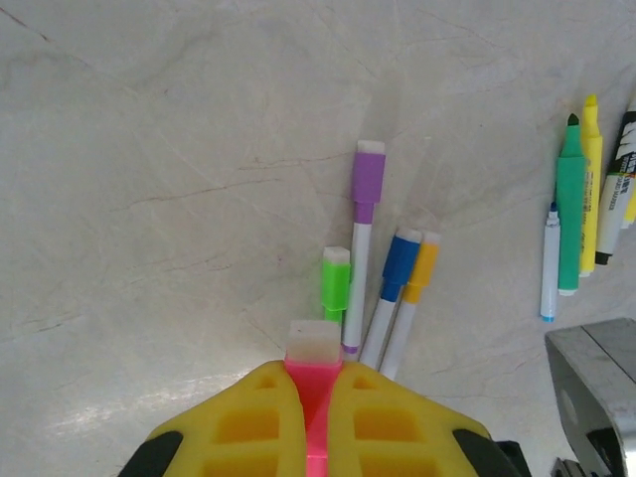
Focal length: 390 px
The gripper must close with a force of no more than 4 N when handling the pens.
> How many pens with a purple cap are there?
Just one.
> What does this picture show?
A yellow two-fingered gripper holds a pink object with a whitish end above a pale, marbled surface where colorful pens and markers lie.
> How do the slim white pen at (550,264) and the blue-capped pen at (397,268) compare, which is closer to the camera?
blue-capped pen
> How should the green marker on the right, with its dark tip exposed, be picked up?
Grip it gently by the barrel and keep the exposed tip from touching anything.
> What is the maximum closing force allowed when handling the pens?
The maximum closing force is 4 N.
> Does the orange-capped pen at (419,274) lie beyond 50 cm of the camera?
Nope.
